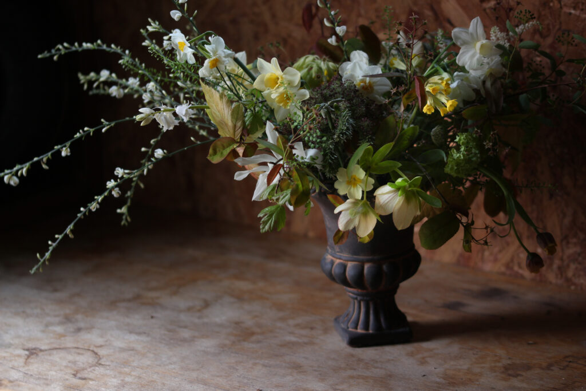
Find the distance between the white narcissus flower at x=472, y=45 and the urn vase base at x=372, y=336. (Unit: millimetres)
roughly 305 millimetres

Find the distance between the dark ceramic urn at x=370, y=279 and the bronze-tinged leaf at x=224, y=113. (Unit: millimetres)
roughly 223 millimetres

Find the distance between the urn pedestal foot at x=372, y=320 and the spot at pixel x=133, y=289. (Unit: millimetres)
roughly 324 millimetres

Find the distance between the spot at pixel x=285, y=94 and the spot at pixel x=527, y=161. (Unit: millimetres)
roughly 375 millimetres

